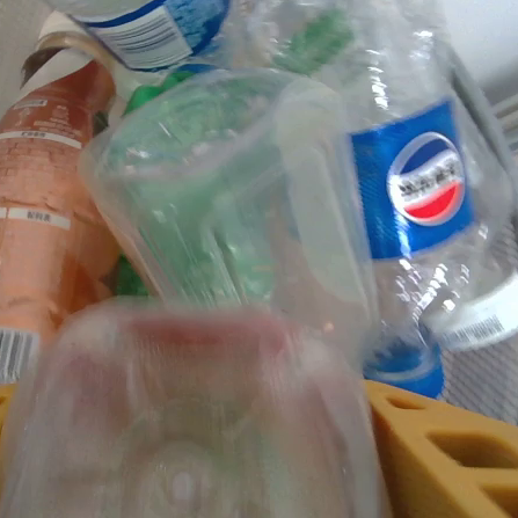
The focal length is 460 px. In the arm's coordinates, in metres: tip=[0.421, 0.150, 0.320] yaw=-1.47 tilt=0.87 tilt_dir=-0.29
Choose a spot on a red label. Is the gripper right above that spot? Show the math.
Red label: at (205, 329)
Going straight down, the gripper lands at: (196, 401)
Offset right in the picture ≈ -0.010 m
Offset up in the picture ≈ 0.011 m
Picture right, in the arm's axes = (cos(yaw), sin(yaw)) = (cos(-1.47), sin(-1.47)) = (0.101, -0.995)
Picture up, in the arm's axes = (-sin(yaw), cos(yaw)) = (0.995, 0.101)
Move = offset right × picture right + offset up × picture up = -0.010 × (0.101, -0.995) + 0.011 × (0.995, 0.101) = (0.010, 0.011) m
Goal = tip + move = (0.421, 0.150) + (0.010, 0.011) = (0.431, 0.161) m
Distance to move = √(0.010² + 0.011²) = 0.015 m
Lined up (within 0.02 m)? 0.015 < 0.02, so yes
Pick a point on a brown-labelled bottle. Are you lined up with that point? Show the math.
Brown-labelled bottle: at (0, 276)
Going straight down, the gripper lands at: (196, 401)
Offset right in the picture ≈ -0.040 m
Offset up in the picture ≈ 0.031 m
Picture right, in the arm's axes = (cos(yaw), sin(yaw)) = (cos(-1.47), sin(-1.47)) = (0.101, -0.995)
Picture up, in the arm's axes = (-sin(yaw), cos(yaw)) = (0.995, 0.101)
Move = offset right × picture right + offset up × picture up = -0.040 × (0.101, -0.995) + 0.031 × (0.995, 0.101) = (0.027, 0.043) m
Goal = tip + move = (0.421, 0.150) + (0.027, 0.043) = (0.448, 0.193) m
Distance to move = √(0.027² + 0.043²) = 0.051 m
Lined up (within 0.02 m)? 0.051 ≥ 0.02, so no
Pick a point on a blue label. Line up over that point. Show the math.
Blue label: at (405, 183)
Going straight down, the gripper lands at: (196, 401)
Offset right in the picture ≈ 0.068 m
Offset up in the picture ≈ 0.062 m
Picture right, in the arm's axes = (cos(yaw), sin(yaw)) = (cos(-1.47), sin(-1.47)) = (0.101, -0.995)
Picture up, in the arm's axes = (-sin(yaw), cos(yaw)) = (0.995, 0.101)
Move = offset right × picture right + offset up × picture up = 0.068 × (0.101, -0.995) + 0.062 × (0.995, 0.101) = (0.069, -0.061) m
Goal = tip + move = (0.421, 0.150) + (0.069, -0.061) = (0.490, 0.089) m
Distance to move = √(0.069² + (-0.061)²) = 0.092 m
Lined up before the move (within 0.02 m)? 0.092 ≥ 0.02, so no
